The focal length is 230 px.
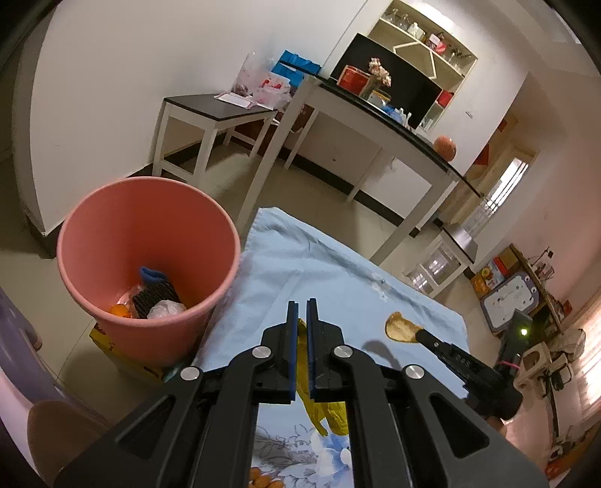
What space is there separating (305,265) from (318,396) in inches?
10.74

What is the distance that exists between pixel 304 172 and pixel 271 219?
1.671m

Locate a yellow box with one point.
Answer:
(124, 357)

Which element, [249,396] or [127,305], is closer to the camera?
[249,396]

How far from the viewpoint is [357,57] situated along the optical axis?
3.683ft

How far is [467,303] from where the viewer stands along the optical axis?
1.816m

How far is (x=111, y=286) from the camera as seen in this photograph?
0.270m

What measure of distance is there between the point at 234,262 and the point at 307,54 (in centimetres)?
188.3

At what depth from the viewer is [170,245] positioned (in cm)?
31.5

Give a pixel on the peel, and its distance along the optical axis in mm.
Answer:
(401, 327), 276 mm

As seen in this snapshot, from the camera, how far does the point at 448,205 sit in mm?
2968

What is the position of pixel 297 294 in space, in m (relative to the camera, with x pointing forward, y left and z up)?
(0.297, 0.005, -0.062)

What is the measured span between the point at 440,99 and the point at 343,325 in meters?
2.010

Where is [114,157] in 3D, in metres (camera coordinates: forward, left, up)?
(0.619, 0.722, 0.346)

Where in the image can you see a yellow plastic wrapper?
(323, 409)

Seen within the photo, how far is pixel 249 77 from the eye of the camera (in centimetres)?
120.3

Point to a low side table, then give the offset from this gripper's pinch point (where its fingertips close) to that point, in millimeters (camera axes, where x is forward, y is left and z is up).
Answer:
[218,109], offset (711, 368, 641)

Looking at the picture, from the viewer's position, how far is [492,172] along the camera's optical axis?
7.871ft

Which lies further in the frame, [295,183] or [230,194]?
[295,183]

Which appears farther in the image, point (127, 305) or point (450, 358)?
point (127, 305)

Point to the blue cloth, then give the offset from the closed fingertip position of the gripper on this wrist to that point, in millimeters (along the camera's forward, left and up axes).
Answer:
(293, 270), offset (186, 11, 2)

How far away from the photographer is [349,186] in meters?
1.957

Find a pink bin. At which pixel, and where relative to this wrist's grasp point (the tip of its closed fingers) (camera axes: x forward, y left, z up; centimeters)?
(147, 259), offset (18.7, 25.3, 1.4)
